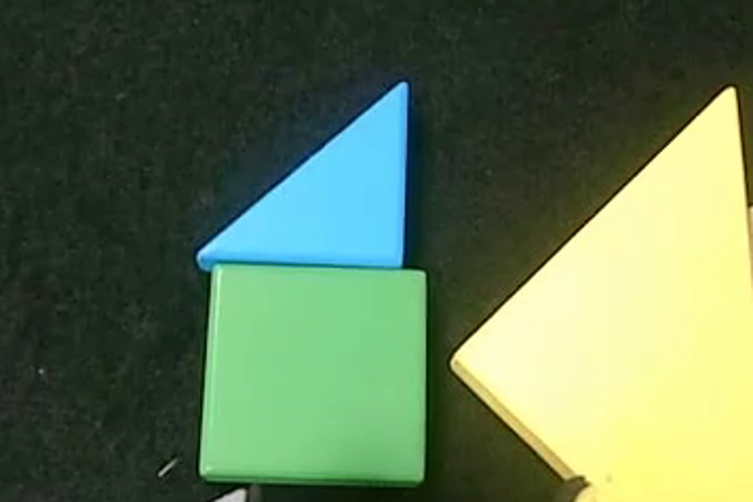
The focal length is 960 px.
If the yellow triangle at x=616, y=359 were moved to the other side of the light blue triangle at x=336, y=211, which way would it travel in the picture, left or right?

left

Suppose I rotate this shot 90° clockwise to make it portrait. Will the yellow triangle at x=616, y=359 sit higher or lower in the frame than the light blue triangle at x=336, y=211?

lower

